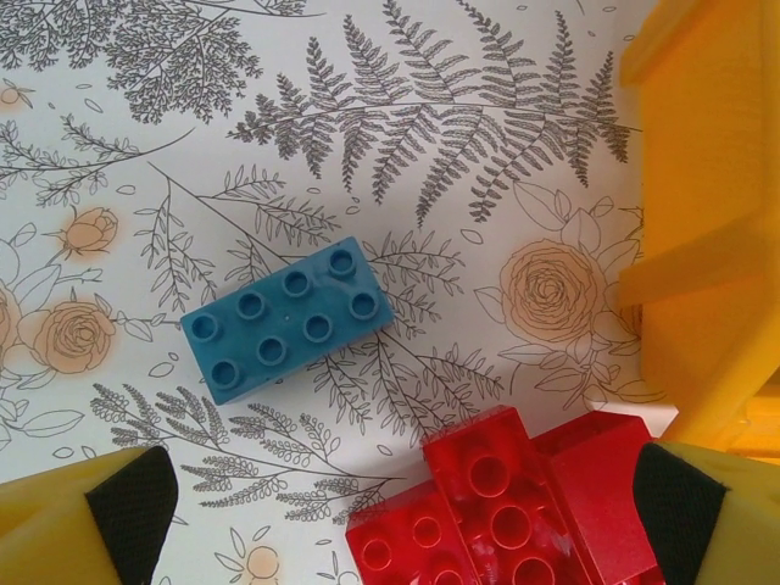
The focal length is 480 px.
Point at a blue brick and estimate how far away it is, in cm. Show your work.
Pixel: (272, 328)
Edges: (198, 363), (375, 278)
Apparent span = sqrt((375 - 198)**2 + (363 - 278)**2) = 196 px
Physical span ~ 6.3 cm
Distance = focal length * physical span / apparent span = 480 * 6.3 / 196 = 15.4 cm
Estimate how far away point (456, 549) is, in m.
0.14
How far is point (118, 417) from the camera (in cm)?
16.6
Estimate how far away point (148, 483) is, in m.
0.09
